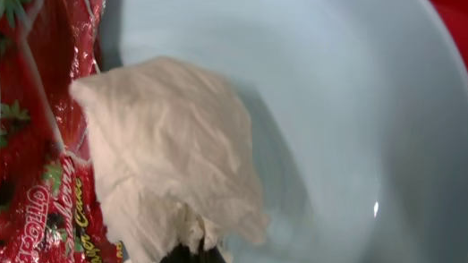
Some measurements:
For my lab report, what is the width of the white crumpled scrap? Report lengths in m. 0.048
depth of the pale-blue plate
Report lengths in m. 0.091
In this image, which is closer: the red snack wrapper or the white crumpled scrap? white crumpled scrap
